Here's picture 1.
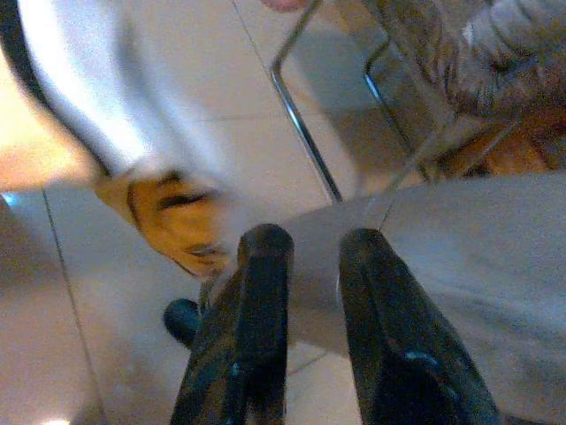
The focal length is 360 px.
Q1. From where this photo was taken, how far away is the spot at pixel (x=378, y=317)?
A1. ~2.6 in.

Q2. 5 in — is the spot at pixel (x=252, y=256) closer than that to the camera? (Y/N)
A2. Y.

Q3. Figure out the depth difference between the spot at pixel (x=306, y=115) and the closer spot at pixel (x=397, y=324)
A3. ~35.9 in.

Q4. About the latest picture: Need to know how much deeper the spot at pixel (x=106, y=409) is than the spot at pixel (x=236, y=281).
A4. ~17.9 in.

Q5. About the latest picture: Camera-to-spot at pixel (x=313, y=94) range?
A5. ~40.6 in.

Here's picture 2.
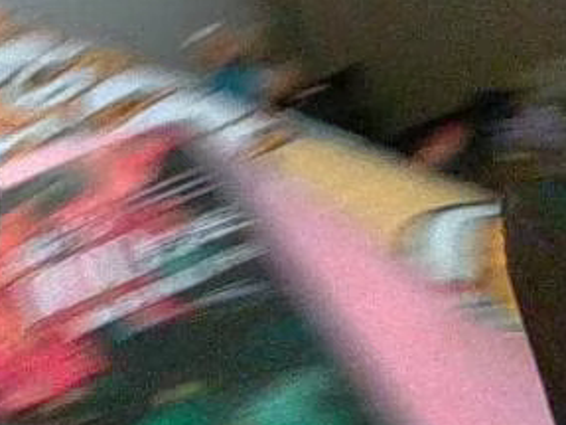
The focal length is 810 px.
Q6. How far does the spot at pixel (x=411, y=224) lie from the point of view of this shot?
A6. ~20.0 in.

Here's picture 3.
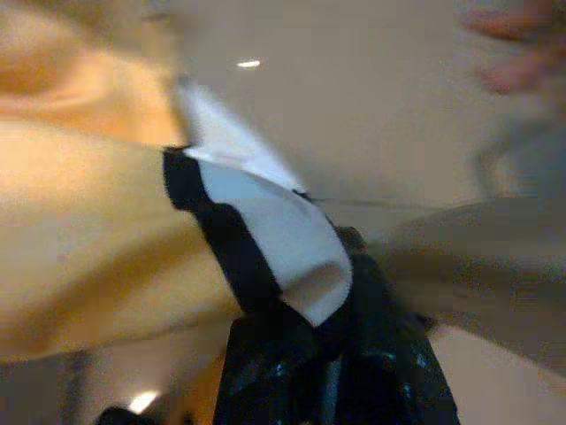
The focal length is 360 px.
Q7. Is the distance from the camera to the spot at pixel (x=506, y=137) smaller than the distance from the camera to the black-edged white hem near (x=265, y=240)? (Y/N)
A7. N.

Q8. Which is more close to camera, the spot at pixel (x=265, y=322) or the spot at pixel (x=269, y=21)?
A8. The spot at pixel (x=265, y=322).

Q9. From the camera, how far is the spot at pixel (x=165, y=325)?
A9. ~2.4 in.

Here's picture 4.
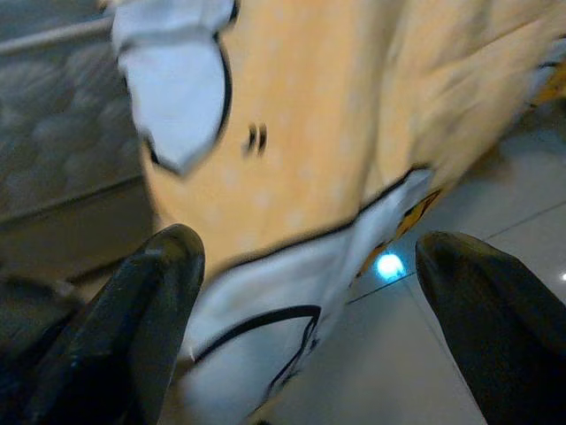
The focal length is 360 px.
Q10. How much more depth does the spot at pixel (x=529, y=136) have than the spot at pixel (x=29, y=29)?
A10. ~23.2 in.

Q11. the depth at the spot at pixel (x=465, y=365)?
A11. ~3.3 in.

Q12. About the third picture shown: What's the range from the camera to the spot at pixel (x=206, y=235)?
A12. ~2.4 in.

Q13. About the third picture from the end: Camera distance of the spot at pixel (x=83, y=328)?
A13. ~10.8 in.

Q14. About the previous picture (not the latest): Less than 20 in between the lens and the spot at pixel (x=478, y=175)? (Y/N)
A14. N.

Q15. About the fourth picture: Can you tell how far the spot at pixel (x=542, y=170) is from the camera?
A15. ~34.6 in.

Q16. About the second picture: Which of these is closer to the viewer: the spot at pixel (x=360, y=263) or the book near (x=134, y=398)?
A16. The book near (x=134, y=398).

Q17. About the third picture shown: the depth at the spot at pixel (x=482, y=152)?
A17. ~34.5 in.

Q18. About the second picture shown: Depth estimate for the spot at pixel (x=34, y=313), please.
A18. ~11.1 in.

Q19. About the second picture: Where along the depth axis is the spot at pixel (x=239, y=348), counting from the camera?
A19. ~10.2 in.

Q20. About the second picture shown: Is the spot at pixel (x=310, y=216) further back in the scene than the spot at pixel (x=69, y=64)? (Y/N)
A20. N.

